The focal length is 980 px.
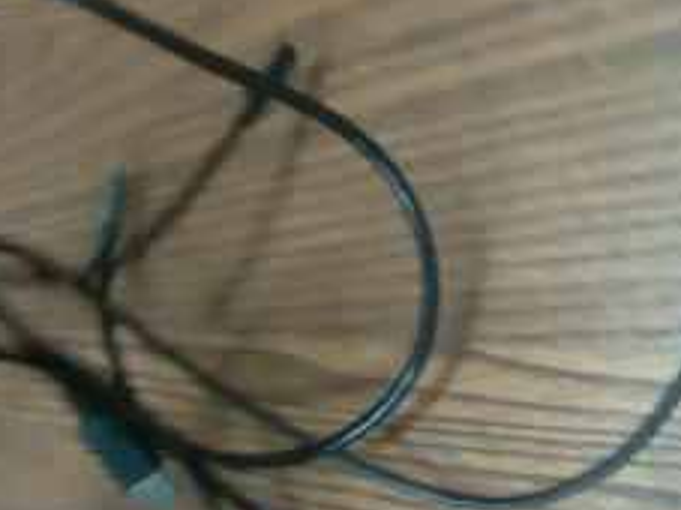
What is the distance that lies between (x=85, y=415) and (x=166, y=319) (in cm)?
5.2

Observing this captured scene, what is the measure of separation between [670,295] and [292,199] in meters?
0.134

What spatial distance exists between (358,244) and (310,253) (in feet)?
0.062

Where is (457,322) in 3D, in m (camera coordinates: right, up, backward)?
(0.037, -0.021, -0.299)

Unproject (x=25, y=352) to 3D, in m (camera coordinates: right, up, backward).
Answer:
(-0.123, -0.039, -0.400)

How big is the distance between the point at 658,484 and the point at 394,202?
12.1 centimetres

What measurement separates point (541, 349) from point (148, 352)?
0.502ft

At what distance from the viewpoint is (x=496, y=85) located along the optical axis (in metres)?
0.301

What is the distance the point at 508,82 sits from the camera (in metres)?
0.299

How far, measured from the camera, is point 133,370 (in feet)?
1.211

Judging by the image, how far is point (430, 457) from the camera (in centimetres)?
29.9

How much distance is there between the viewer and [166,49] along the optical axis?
14.85 inches

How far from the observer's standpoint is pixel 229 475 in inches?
13.39

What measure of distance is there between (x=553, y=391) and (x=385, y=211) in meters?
0.081

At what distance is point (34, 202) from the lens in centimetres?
40.6

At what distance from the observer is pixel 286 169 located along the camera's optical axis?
341 millimetres

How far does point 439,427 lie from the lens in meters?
0.299

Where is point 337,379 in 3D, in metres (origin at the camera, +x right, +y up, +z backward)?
(0.000, -0.041, -0.321)
